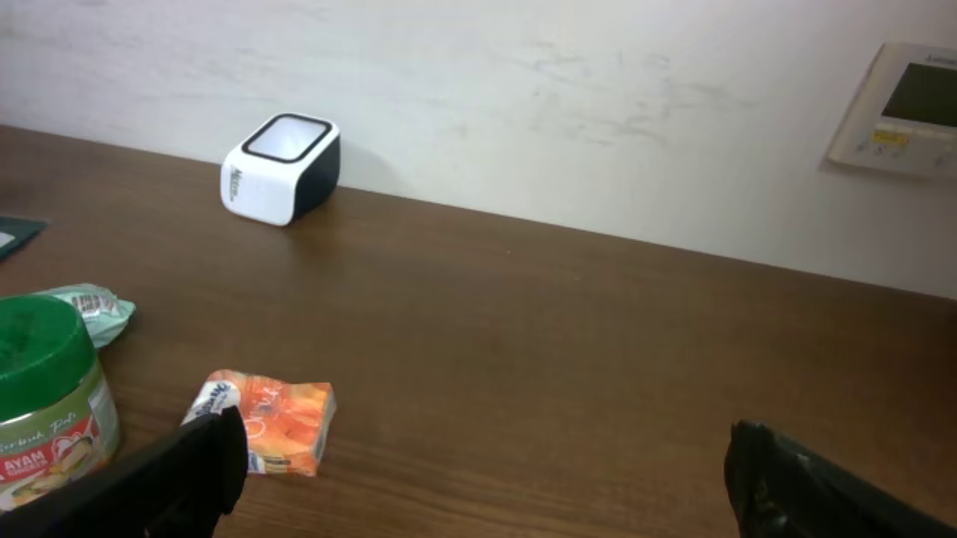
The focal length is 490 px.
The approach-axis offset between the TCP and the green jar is 0.10 metres.
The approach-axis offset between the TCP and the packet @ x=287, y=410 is 0.14 metres.
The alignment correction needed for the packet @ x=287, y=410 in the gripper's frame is 0.11 metres to the left and 0.12 metres down.
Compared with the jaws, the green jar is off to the left.
